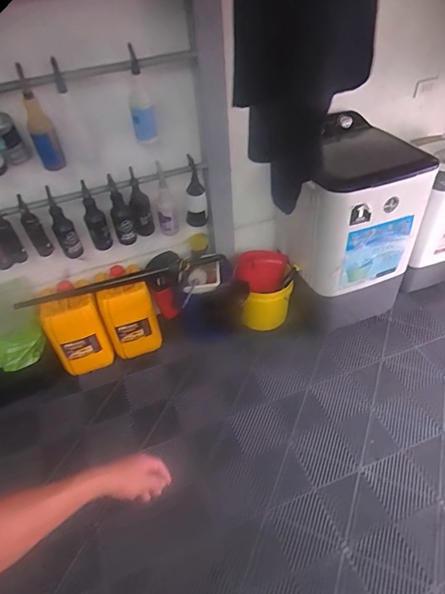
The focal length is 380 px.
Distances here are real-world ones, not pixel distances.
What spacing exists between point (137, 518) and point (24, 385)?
2.635ft

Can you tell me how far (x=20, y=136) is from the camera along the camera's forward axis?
1.30 m

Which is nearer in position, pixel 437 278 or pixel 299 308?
pixel 299 308

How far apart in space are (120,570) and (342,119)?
1995 millimetres

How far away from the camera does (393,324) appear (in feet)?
6.50

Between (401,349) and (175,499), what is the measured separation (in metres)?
1.25

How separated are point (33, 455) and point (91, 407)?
1.049ft

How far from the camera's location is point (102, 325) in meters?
1.75

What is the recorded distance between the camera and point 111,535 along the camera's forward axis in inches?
55.10

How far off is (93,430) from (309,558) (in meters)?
1.03

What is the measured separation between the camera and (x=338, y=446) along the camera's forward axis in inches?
61.42

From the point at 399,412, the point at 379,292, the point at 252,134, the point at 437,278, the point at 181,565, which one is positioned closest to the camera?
the point at 252,134

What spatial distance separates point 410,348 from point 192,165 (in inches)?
52.92

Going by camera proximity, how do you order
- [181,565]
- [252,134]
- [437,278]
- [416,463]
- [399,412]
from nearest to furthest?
[252,134] → [181,565] → [416,463] → [399,412] → [437,278]

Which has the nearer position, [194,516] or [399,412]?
[194,516]

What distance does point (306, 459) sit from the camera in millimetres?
1534

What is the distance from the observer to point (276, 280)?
6.011ft

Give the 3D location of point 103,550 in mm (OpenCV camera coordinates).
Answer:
(-425, 902, 1371)

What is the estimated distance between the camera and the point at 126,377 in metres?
1.86

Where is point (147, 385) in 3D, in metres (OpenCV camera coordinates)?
(-0.359, 0.421, 1.838)

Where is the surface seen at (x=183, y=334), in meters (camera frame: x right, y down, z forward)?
(-0.190, 0.184, 1.893)

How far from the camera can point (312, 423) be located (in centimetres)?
164.0
